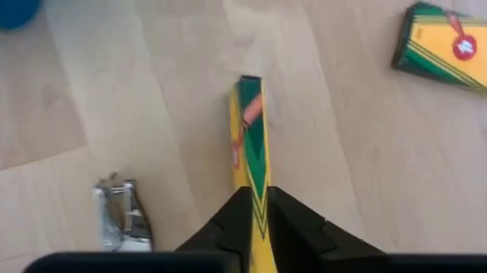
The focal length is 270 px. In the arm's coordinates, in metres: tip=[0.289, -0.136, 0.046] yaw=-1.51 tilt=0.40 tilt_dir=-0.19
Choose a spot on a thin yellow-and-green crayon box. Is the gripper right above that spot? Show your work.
Thin yellow-and-green crayon box: at (250, 149)
Going straight down, the gripper lands at: (241, 184)
Gap right in the picture ≈ -0.003 m
Gap up in the picture ≈ 0.019 m
Picture right, in the arm's axes = (cos(yaw), sin(yaw)) = (cos(-1.51), sin(-1.51)) = (0.061, -0.998)
Picture up, in the arm's axes = (-sin(yaw), cos(yaw)) = (0.998, 0.061)
Move = gap right · picture right + gap up · picture up = -0.003 · (0.061, -0.998) + 0.019 · (0.998, 0.061) = (0.019, 0.004) m
Target = tip + move = (0.289, -0.136) + (0.019, 0.004) = (0.308, -0.132) m
Length of the move = √(0.019² + 0.004²) = 0.019 m
Lined up (within 0.02 m)? 0.019 < 0.02, so yes
